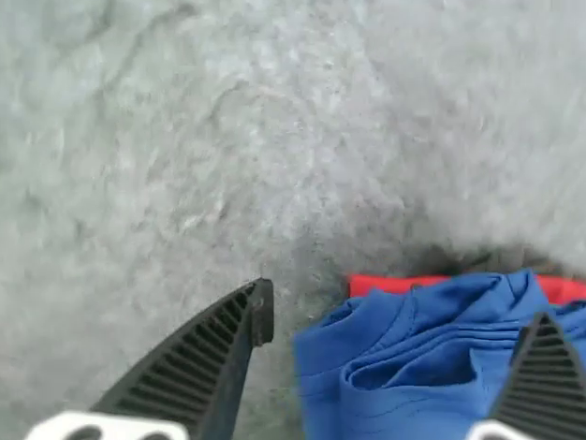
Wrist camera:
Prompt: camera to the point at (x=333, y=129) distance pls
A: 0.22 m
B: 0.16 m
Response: A

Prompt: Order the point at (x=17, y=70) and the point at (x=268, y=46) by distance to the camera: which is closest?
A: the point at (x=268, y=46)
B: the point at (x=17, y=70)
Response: B

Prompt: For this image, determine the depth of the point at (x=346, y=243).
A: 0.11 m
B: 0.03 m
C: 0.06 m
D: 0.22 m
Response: D

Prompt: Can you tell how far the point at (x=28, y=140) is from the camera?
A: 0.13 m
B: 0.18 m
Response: B

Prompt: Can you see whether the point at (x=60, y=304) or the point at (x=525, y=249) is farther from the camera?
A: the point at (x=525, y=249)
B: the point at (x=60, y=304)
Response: A

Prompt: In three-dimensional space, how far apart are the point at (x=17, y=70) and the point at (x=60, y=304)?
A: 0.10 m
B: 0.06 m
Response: A

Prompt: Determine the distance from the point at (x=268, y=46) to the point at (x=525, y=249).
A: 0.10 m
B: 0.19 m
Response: B

